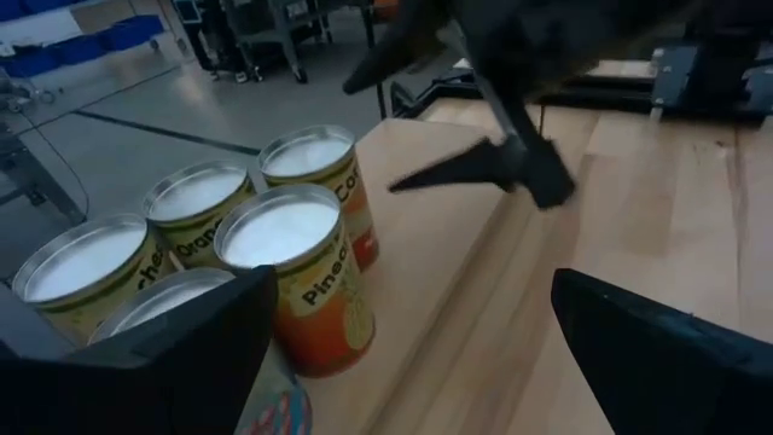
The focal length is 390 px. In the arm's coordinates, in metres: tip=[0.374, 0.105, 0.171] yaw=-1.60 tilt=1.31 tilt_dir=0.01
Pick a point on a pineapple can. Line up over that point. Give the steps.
Pineapple can: pixel (302, 261)
Spot straight below the gripper: below the image
Offset right in the image ≈ -0.057 m
Offset up in the image ≈ 0.061 m
Image right, in the arm's axes = (cos(yaw), sin(yaw)) = (cos(-1.60), sin(-1.60)) = (-0.029, -1.000)
Image up, in the arm's axes = (-sin(yaw), cos(yaw)) = (1.000, -0.029)
Move = offset right × image right + offset up × image up = -0.057 × (-0.029, -1.000) + 0.061 × (1.000, -0.029) = (0.063, 0.055) m
New position = tip + move = (0.374, 0.105) + (0.063, 0.055) = (0.437, 0.160) m
Length of the move = √(0.063² + 0.055²) = 0.084 m
Lined up to begin with (within 0.02 m)? 0.084 ≥ 0.02, so no
